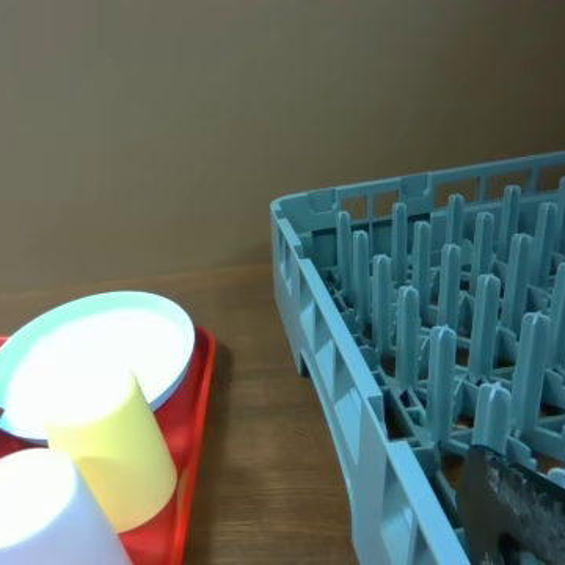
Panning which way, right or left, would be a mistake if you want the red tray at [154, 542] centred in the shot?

right

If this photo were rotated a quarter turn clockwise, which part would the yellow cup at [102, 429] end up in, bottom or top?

top

